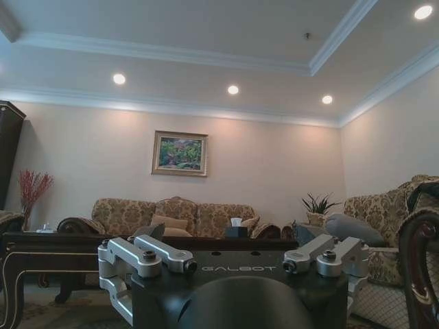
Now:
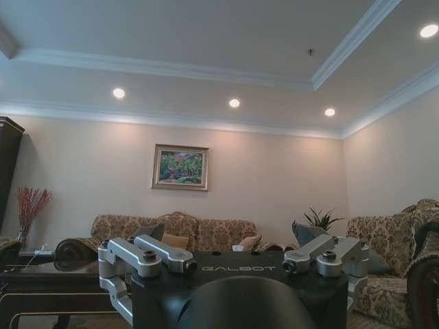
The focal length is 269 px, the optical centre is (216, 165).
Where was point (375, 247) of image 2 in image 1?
[370, 223]
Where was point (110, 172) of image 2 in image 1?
[110, 157]
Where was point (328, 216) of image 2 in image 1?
[325, 201]
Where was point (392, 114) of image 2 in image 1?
[388, 99]
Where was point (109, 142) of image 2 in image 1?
[109, 129]
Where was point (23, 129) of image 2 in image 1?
[24, 115]
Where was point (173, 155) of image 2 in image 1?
[173, 141]
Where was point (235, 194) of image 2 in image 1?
[234, 180]
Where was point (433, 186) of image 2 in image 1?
[427, 167]
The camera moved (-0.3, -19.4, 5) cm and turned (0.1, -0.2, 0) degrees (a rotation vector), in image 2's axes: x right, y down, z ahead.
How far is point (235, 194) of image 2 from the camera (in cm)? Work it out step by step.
In image 1: (234, 180)
Lens distortion: small
Corrected for the turn = (234, 180) rotated by (-0.1, 0.2, 0) degrees = (235, 180)
Parallax in y = 180 - 194 = -14 px
Pixels from centre = 180 - 165 = 15 px
Depth = (focal length * move down - pixels from centre * move ahead) / parallax = (269 * (-19.4) - 15 * 5) / (-14) = (-5218.6 - 75) / (-14) = -5293.6 / (-14) = 378.1 cm
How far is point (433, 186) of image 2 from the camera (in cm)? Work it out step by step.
In image 1: (427, 167)
Lens distortion: small
Corrected for the turn = (427, 167) rotated by (-0.1, 0.2, 0) degrees = (429, 167)
Parallax in y = 167 - 186 = -19 px
Pixels from centre = 167 - 165 = 2 px
Depth = (focal length * move down - pixels from centre * move ahead) / parallax = (269 * (-19.4) - 2 * 5) / (-19) = (-5218.6 - 10) / (-19) = -5228.6 / (-19) = 275.2 cm
